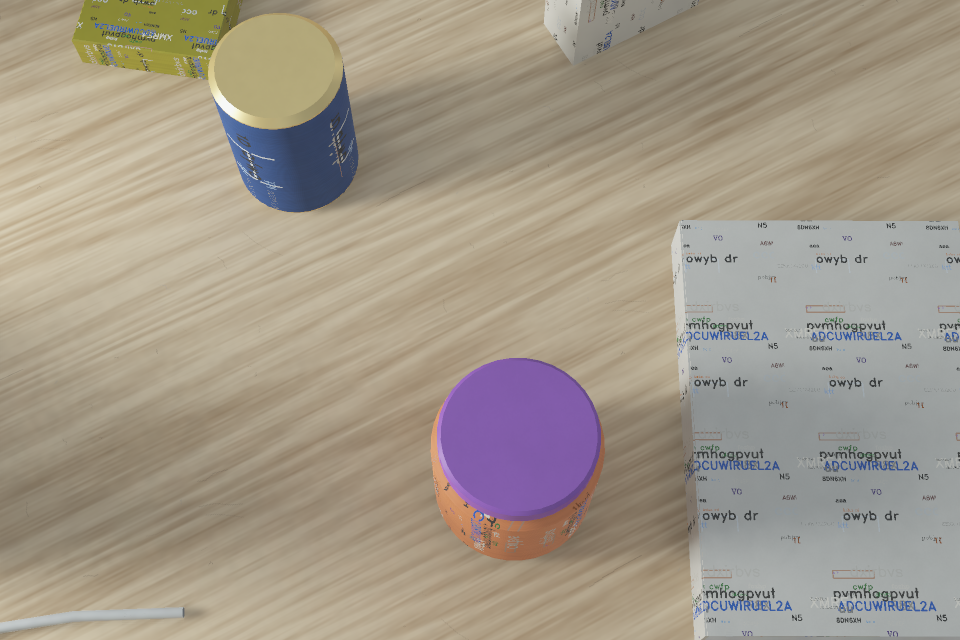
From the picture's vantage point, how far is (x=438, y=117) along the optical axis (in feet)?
2.680

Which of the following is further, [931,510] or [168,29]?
[168,29]

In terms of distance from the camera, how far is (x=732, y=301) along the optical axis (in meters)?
0.734

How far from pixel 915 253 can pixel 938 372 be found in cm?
7.3

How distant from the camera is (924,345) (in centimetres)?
72.4

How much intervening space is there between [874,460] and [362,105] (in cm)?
37.9

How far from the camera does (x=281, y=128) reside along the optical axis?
69.3 centimetres

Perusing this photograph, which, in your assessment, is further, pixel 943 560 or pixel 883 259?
pixel 883 259

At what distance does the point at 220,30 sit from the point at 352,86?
8.9cm

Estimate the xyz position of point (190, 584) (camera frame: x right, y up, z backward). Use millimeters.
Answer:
(-159, -145, -707)

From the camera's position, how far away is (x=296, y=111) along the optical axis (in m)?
0.691

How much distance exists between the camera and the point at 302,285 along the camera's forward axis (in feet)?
2.538

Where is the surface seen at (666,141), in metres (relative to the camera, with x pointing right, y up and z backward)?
(0.118, 0.113, -0.811)

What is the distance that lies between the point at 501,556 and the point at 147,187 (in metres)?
0.318

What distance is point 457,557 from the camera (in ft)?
2.341

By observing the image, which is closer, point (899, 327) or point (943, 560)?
point (943, 560)

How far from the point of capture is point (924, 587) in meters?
0.674

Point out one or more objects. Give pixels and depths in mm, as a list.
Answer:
- jar (516,458): 631 mm
